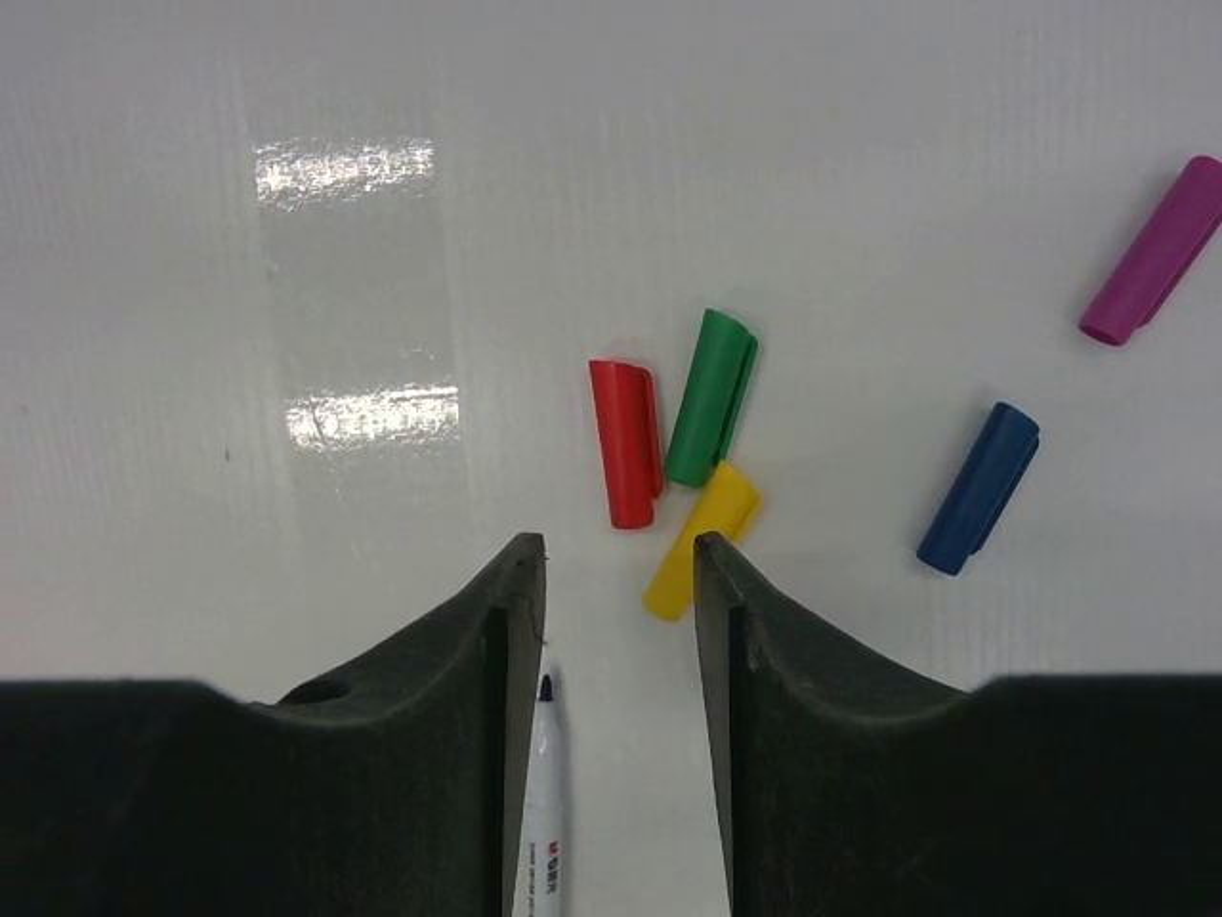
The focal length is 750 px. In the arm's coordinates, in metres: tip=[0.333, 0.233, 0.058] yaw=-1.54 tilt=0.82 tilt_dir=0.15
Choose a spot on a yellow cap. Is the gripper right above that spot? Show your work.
Yellow cap: at (728, 507)
Spot straight below the gripper: (638, 520)
Gap right in the image ≈ 0.022 m
Gap up in the image ≈ 0.003 m
Image right, in the arm's axes = (cos(yaw), sin(yaw)) = (cos(-1.54), sin(-1.54)) = (0.031, -1.000)
Image up, in the arm's axes = (-sin(yaw), cos(yaw)) = (1.000, 0.031)
Move = gap right * image right + gap up * image up = 0.022 * (0.031, -1.000) + 0.003 * (1.000, 0.031) = (0.004, -0.022) m
New position = tip + move = (0.333, 0.233) + (0.004, -0.022) = (0.337, 0.211) m
Distance to move = sqrt(0.004^2 + (-0.022)^2) = 0.022 m
Lined up (within 0.02 m)? 0.022 >= 0.02, so no
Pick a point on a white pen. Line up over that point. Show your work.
White pen: at (545, 778)
Spot straight below the gripper: (638, 520)
Gap right in the image ≈ -0.026 m
Gap up in the image ≈ -0.071 m
Image right, in the arm's axes = (cos(yaw), sin(yaw)) = (cos(-1.54), sin(-1.54)) = (0.031, -1.000)
Image up, in the arm's axes = (-sin(yaw), cos(yaw)) = (1.000, 0.031)
Move = gap right * image right + gap up * image up = -0.026 * (0.031, -1.000) + (-0.071) * (1.000, 0.031) = (-0.072, 0.024) m
New position = tip + move = (0.333, 0.233) + (-0.072, 0.024) = (0.261, 0.257) m
Distance to move = sqrt((-0.072)^2 + 0.024^2) = 0.076 m
Lined up already (within 0.02 m)? 0.076 >= 0.02, so no
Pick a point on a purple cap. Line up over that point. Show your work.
Purple cap: at (1186, 218)
Spot straight below the gripper: (638, 520)
Gap right in the image ≈ 0.121 m
Gap up in the image ≈ 0.068 m
Image right, in the arm's axes = (cos(yaw), sin(yaw)) = (cos(-1.54), sin(-1.54)) = (0.031, -1.000)
Image up, in the arm's axes = (-sin(yaw), cos(yaw)) = (1.000, 0.031)
Move = gap right * image right + gap up * image up = 0.121 * (0.031, -1.000) + 0.068 * (1.000, 0.031) = (0.072, -0.119) m
New position = tip + move = (0.333, 0.233) + (0.072, -0.119) = (0.405, 0.114) m
Distance to move = sqrt(0.072^2 + (-0.119)^2) = 0.139 m
Lined up already (within 0.02 m)? 0.139 >= 0.02, so no
